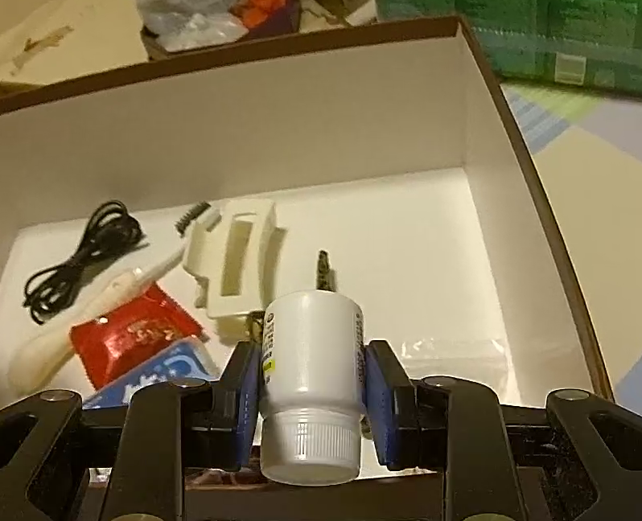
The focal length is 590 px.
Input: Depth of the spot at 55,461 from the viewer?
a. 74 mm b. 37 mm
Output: a.
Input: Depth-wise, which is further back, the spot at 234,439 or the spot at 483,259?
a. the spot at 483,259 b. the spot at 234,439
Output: a.
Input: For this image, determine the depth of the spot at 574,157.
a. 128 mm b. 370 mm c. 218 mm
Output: b.
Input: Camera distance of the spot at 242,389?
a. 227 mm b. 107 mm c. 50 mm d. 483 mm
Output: b.
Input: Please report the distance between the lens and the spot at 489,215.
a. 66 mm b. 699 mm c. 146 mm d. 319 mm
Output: d.
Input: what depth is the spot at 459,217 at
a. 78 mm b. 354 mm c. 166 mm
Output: b.
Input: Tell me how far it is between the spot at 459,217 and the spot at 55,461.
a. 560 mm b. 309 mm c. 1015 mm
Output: b.
